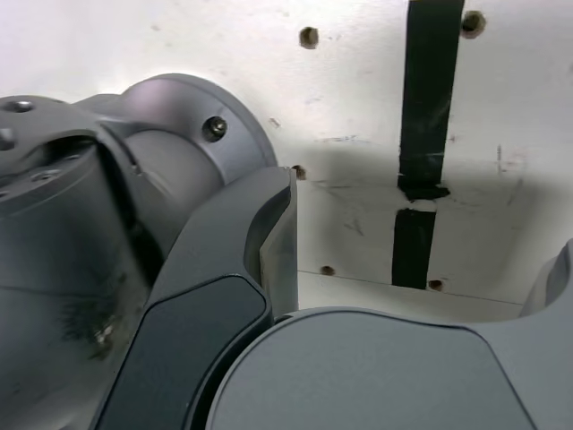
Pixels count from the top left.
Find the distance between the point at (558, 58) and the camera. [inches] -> Around 4.8 inches.
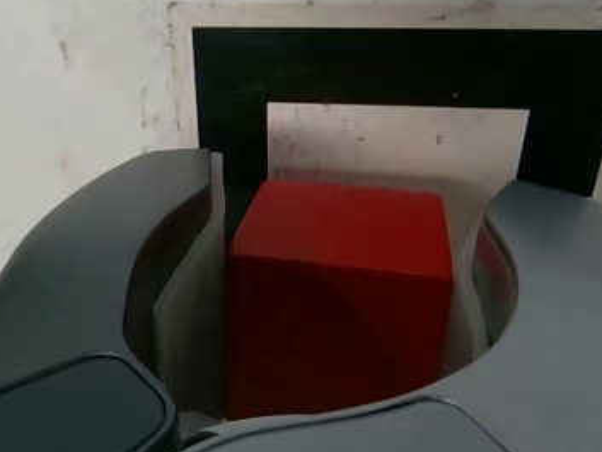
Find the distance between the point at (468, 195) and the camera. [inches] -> Around 6.8 inches.
